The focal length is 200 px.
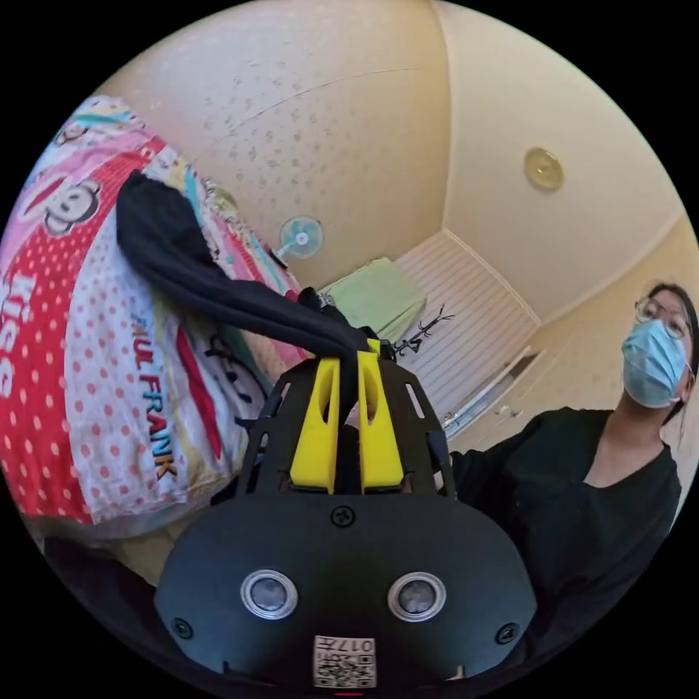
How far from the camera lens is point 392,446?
0.07m

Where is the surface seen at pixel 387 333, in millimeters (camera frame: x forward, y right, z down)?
(2407, 405, -258)

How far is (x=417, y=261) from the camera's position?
2.64 metres

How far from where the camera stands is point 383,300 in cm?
240.3

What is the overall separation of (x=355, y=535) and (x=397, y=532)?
0.01 m

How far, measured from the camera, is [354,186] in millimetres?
1511

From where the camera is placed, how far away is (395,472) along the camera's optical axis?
0.207 feet

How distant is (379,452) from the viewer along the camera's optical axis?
0.227 ft

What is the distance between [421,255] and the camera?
104.42 inches

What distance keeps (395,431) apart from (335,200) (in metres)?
2.08

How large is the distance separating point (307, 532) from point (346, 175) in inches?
82.78

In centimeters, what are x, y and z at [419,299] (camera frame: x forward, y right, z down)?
(237.1, 79.6, -68.1)

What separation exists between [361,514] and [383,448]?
1.08 inches

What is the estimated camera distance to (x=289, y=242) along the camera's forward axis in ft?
4.80

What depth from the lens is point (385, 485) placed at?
60mm

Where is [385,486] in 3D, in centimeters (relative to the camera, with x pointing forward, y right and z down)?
(6.0, 1.1, 4.3)
